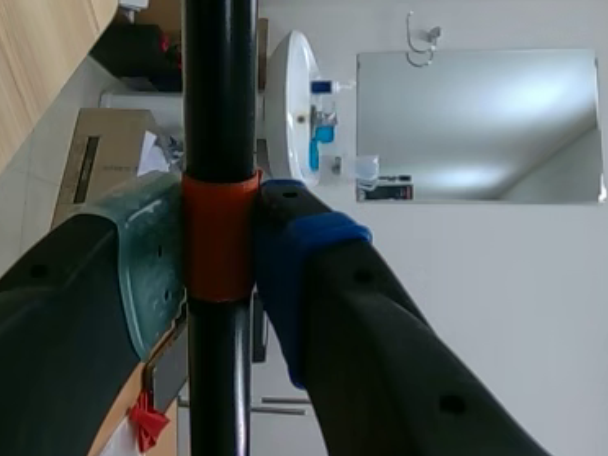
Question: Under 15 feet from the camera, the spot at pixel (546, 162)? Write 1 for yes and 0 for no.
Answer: 1

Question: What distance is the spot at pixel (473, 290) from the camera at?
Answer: approx. 7.8 feet

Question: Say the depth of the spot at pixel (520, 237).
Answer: approx. 7.8 feet

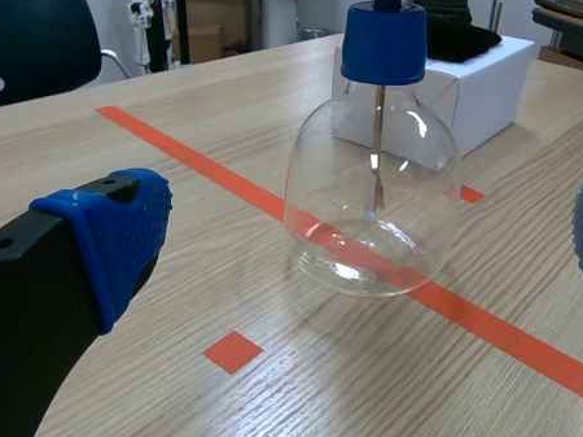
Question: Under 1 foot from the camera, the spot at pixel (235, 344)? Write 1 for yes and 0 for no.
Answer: 1

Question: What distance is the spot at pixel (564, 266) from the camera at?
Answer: approx. 1.0 feet

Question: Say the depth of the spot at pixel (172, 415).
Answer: approx. 0.7 feet

